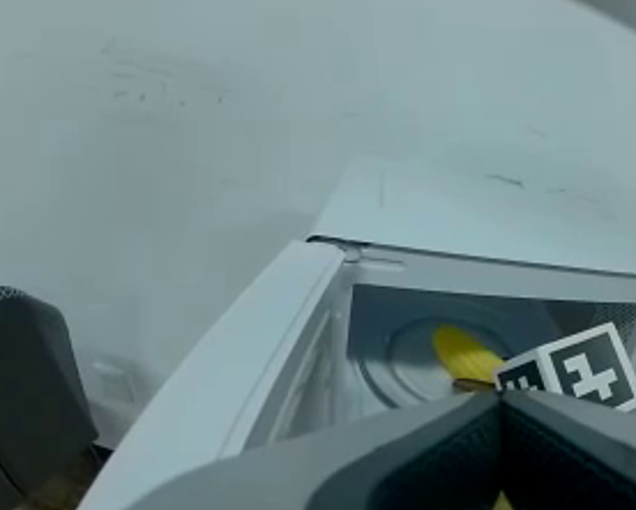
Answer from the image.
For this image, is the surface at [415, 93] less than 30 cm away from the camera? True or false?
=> false
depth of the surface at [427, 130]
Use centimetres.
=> 53.0
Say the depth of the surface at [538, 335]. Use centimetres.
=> 43.5
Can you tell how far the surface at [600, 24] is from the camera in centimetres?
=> 38.5
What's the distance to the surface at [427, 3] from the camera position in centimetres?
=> 45.4
